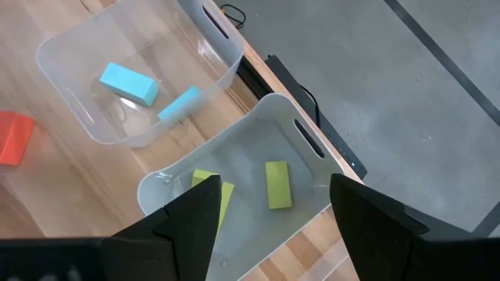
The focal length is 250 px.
For the TCP to reach the light blue block at (130, 84), what translation is needed in the TCP frame (inches)?
6.6 inches left, 0.4 inches up and 9.0 inches forward in the gripper frame.
The red-orange block at (16, 123) within 8.8 inches of the fingers' ends?
no
